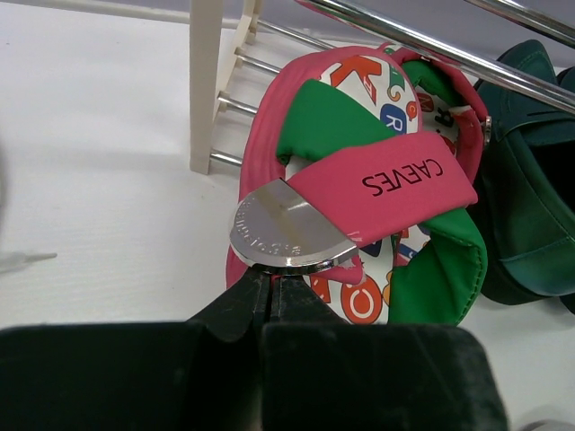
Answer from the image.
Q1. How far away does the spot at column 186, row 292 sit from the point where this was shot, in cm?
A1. 28

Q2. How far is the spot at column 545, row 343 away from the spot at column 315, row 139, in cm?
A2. 35

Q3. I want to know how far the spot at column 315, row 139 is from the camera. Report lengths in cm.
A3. 16

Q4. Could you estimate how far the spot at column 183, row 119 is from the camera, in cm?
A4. 33

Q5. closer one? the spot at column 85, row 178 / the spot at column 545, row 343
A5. spot at column 85, row 178

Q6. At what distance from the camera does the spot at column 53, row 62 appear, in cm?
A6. 32

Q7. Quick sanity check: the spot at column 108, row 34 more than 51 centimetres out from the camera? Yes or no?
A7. no

